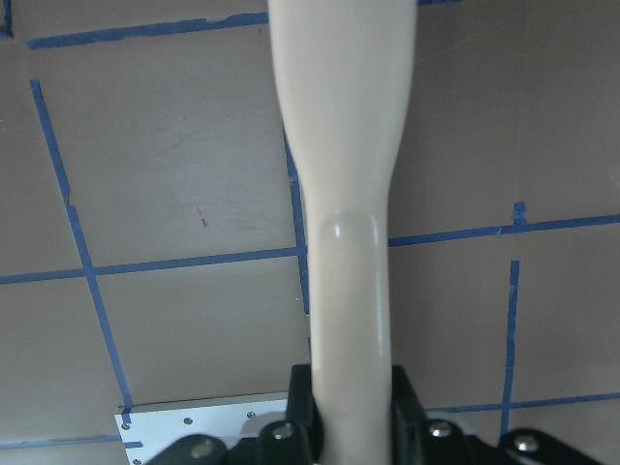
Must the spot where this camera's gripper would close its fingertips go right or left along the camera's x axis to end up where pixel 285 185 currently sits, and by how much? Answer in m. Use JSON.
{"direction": "left", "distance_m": 0.041}

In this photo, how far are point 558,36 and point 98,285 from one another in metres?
0.546

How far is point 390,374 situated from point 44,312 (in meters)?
0.516

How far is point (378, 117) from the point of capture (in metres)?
0.119

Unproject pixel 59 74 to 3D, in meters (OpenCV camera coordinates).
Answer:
(-0.244, -0.155, 0.433)

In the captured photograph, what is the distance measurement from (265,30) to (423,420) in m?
0.395

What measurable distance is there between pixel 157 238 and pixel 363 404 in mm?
412

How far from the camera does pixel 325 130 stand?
12.2cm

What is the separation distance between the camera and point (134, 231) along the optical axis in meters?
0.490

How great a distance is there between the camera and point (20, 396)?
565 mm

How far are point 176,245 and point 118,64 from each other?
191 mm

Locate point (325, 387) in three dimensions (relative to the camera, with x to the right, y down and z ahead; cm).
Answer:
(0.4, 4.4, 13.0)

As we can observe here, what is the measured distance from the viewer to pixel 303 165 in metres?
0.130

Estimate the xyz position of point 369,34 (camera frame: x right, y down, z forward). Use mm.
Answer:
(14, -50, 112)

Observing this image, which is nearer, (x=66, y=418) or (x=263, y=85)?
(x=263, y=85)

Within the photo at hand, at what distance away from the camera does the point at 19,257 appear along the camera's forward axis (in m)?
0.498

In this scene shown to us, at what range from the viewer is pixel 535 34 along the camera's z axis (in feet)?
1.401

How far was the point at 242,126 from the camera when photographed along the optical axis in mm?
453

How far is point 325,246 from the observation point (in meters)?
0.126

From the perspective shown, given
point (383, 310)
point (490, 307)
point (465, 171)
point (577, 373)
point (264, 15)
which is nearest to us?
point (383, 310)

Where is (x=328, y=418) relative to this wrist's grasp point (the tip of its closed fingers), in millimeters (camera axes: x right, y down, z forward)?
(-8, -4, -30)

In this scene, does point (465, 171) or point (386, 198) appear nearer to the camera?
point (386, 198)

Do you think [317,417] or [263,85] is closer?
[317,417]

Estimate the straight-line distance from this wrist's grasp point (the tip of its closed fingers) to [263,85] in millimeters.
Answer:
351

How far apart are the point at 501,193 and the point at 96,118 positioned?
42.5cm

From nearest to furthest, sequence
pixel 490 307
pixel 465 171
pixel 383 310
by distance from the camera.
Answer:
pixel 383 310, pixel 465 171, pixel 490 307

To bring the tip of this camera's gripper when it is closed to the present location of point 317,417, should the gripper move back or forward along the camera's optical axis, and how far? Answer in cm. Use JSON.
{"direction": "back", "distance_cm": 2.9}
